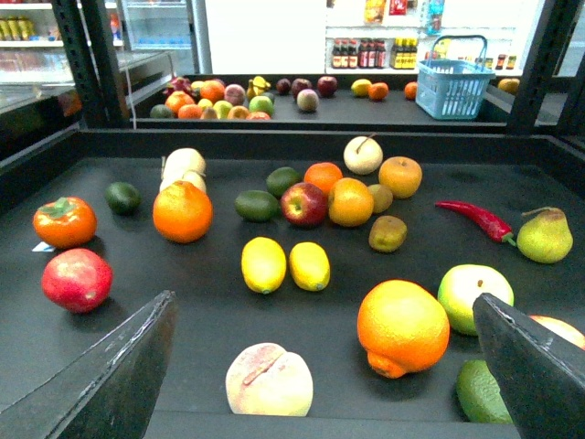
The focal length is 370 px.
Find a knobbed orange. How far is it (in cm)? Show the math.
Location: (402, 326)
Edge pixels: (389, 280), (415, 372)
Apparent size = √((415 - 389)² + (372 - 280)²) = 96 px
Physical size ≈ 9.9 cm
Distance from the camera = focal length × physical size / apparent size = 370 × 9.9 / 96 = 38.2 cm
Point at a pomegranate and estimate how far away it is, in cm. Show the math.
Location: (78, 279)
Edge pixels: (47, 262), (108, 296)
Apparent size = √((108 - 47)² + (296 - 262)²) = 70 px
Physical size ≈ 8.5 cm
Distance from the camera = focal length × physical size / apparent size = 370 × 8.5 / 70 = 44.9 cm
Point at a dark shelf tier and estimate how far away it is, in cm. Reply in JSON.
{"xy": [202, 275], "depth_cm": 55.9}
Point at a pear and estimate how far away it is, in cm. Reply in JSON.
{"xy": [546, 236], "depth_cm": 56.6}
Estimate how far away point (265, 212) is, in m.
0.673
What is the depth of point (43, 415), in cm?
5.9
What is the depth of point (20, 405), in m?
0.061
